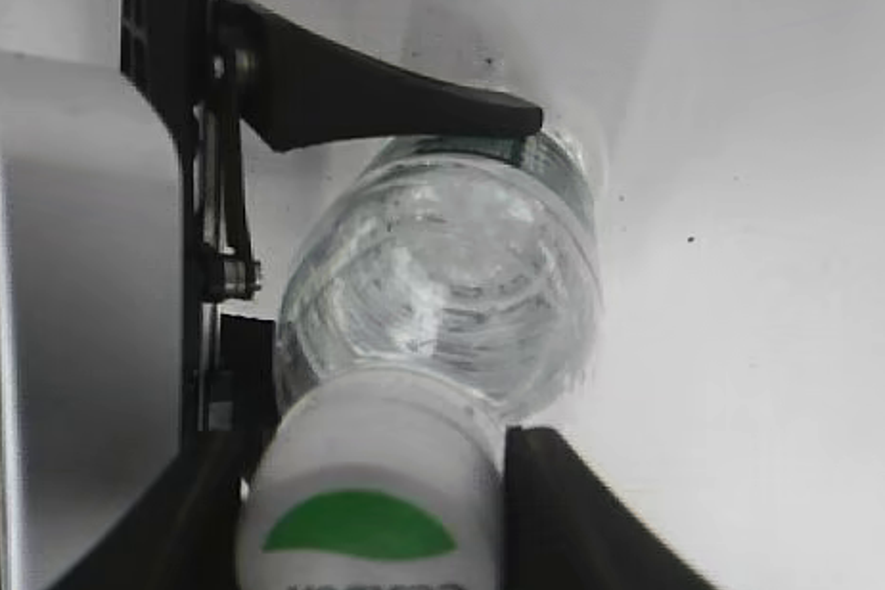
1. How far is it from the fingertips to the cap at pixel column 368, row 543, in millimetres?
Approximately 17 millimetres.
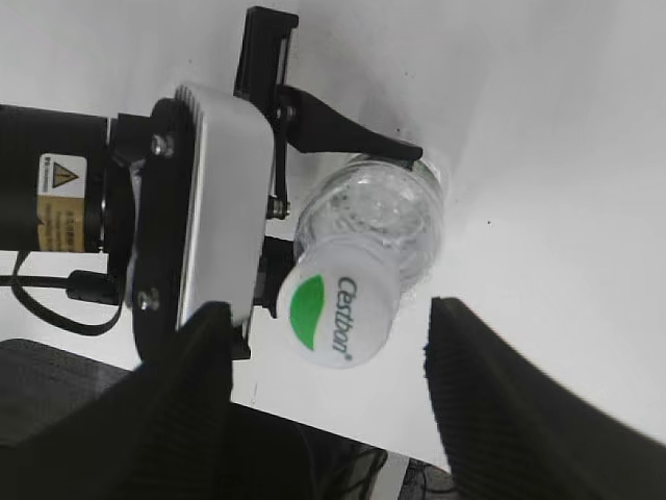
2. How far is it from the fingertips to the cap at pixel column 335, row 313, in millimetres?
Approximately 14 millimetres.
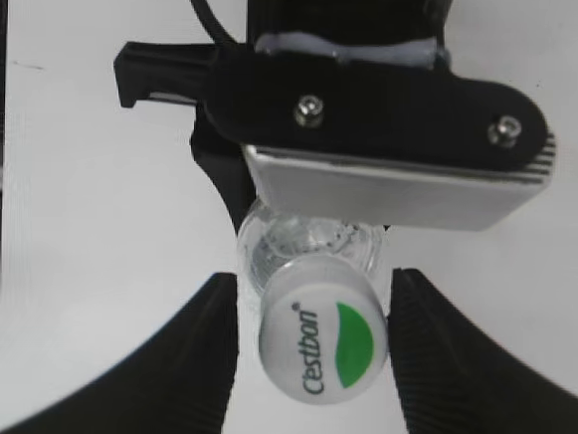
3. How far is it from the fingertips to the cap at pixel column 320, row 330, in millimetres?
Approximately 9 millimetres.
